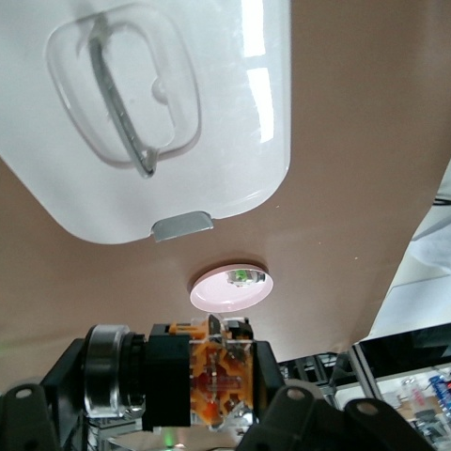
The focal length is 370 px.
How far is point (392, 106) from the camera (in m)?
0.49
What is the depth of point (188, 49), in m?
0.25
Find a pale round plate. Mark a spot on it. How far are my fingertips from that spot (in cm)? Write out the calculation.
Where the fingertips would meet: at (170, 367), depth ≈ 16.4 cm
Pale round plate: at (214, 295), depth ≈ 81.0 cm
Forward = object depth - fingertip depth = 81.0 - 16.4 = 64.6 cm
Right of the fingertips ≈ 5.7 cm
Down from the fingertips ≈ 8.4 cm
Distance = sqrt(forward^2 + right^2 + down^2) = sqrt(64.6^2 + 5.7^2 + 8.4^2) = 65.4 cm
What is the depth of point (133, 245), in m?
0.65
